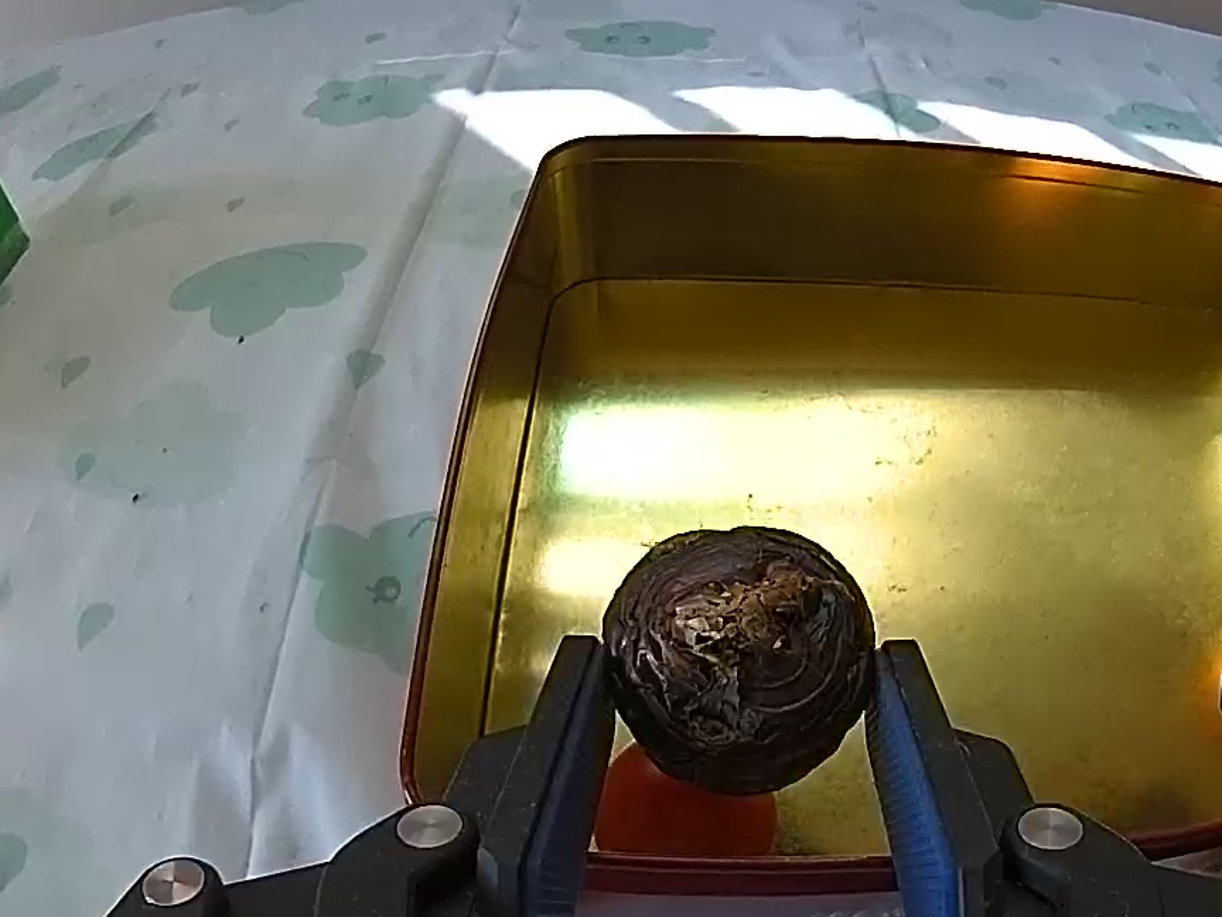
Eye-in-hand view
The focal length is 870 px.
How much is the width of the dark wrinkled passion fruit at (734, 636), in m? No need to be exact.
0.03 meters
